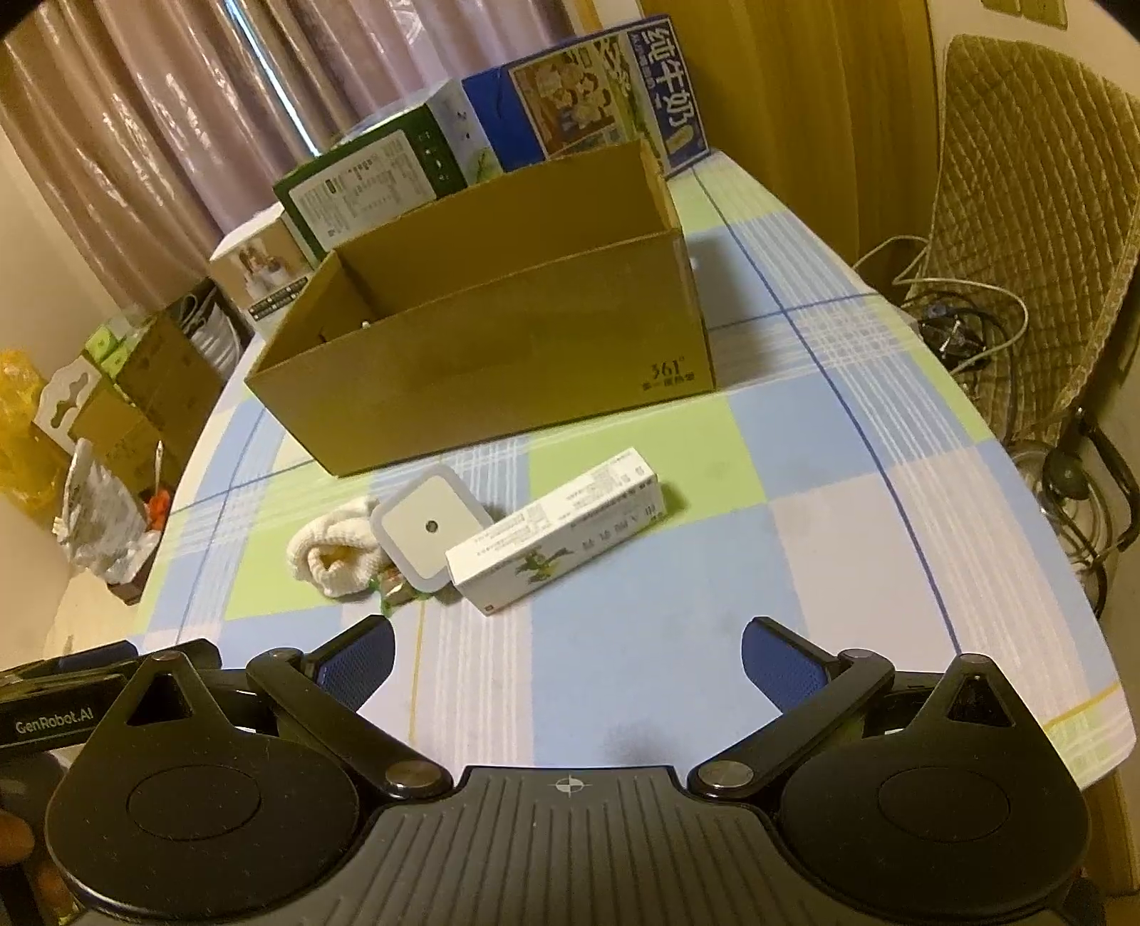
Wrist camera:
Let me know whether the white carton near x=611, y=503 exceeds 9 cm in width. Reply YES or NO. NO.
Give an estimate of the overall length of the white carton near x=611, y=503. 12.5 cm.
Checking: how far is the cardboard box near x=536, y=297 from the white carton near x=611, y=503? 12.9 cm.
